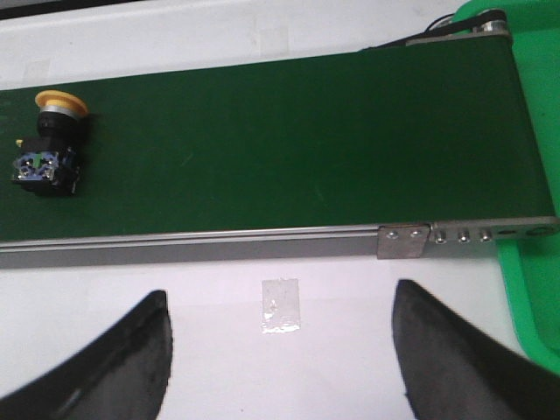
I need to move sideways to line up with the green bin at x=534, y=262, and the move is 7.4 in to the right.
The forward offset of the green bin at x=534, y=262 from the gripper's fingertips along the tool axis is 7.6 in.
